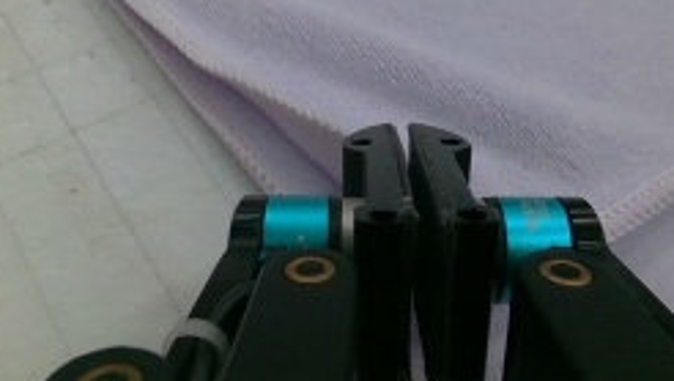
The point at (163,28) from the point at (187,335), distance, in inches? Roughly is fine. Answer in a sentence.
Going straight from the point at (163,28) to the point at (187,335) covers 4 inches.

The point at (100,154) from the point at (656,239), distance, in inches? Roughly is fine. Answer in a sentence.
Going straight from the point at (100,154) to the point at (656,239) covers 5 inches.

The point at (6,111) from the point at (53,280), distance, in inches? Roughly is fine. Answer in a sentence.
Going straight from the point at (6,111) to the point at (53,280) covers 2 inches.

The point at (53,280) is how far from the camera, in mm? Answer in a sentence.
Looking through the camera, the point at (53,280) is about 115 millimeters away.

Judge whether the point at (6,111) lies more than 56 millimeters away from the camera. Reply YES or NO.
YES.

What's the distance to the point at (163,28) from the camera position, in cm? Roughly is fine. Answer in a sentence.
The estimated depth of the point at (163,28) from the camera is 15 centimeters.

